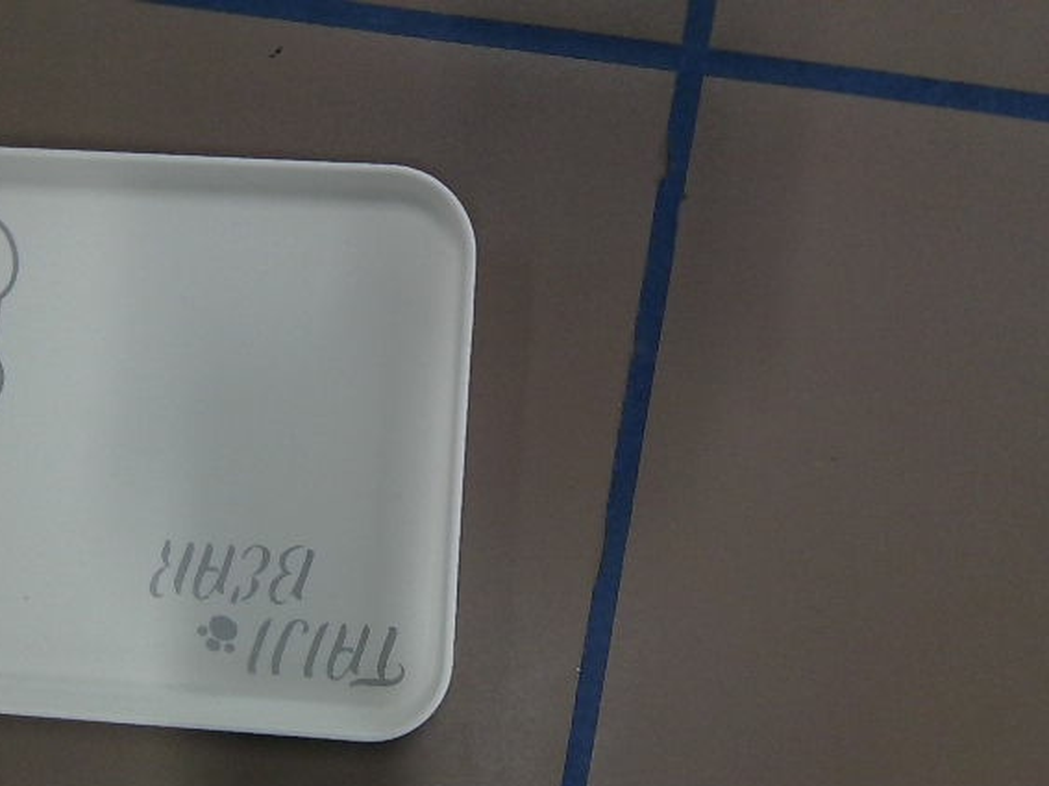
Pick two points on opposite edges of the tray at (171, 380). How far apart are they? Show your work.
Actual span ≈ 22.4 cm
Edges: (148, 722), (174, 157)
Apparent span = √((174 - 148)² + (722 - 157)²) = 566 px
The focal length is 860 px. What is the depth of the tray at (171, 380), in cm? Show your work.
Distance = focal length · actual span / apparent span = 860 · 22.4 / 566 = 34.0 cm
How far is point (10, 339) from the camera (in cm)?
34.1
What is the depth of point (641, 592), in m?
0.340
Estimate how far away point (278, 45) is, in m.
0.331
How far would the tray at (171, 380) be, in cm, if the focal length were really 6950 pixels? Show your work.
Distance = focal length · actual span / apparent span = 6950 · 22.4 / 566 = 275.1 cm
